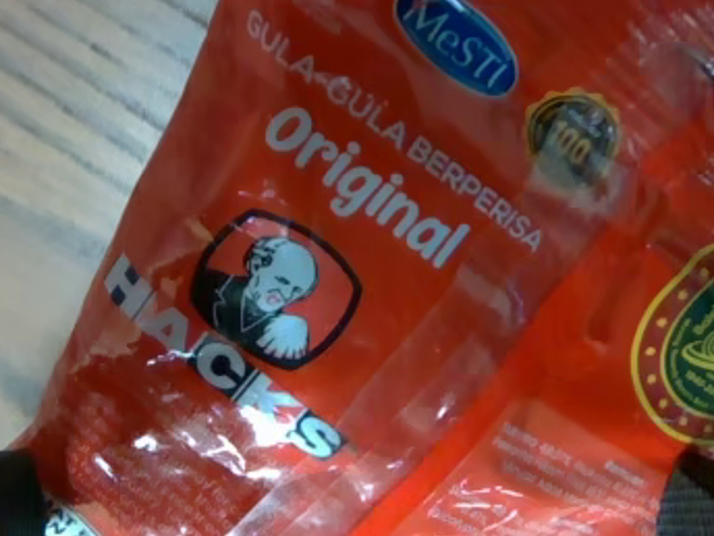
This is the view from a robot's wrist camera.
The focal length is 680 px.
How far is point [582, 77] from me, looking through this camera? Don't use digits.
=> seventy-three millimetres
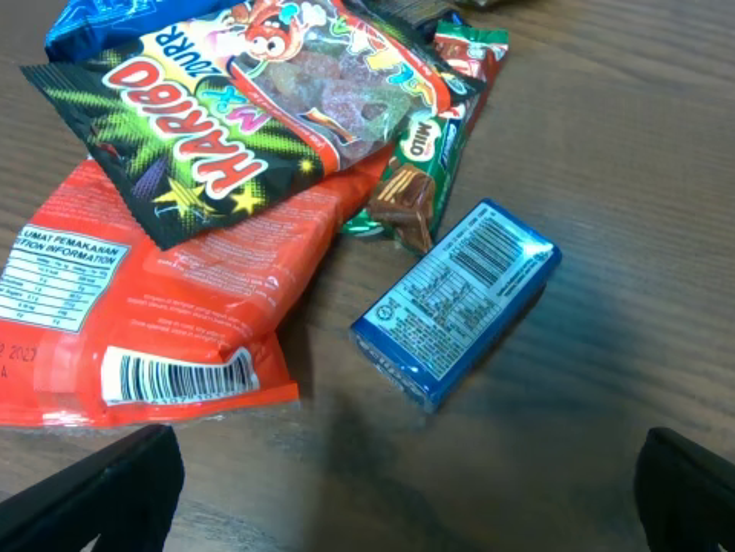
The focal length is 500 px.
How far is point [48, 319] from me, looking through this camera? Don't use digits.
=> one hundred fifty millimetres
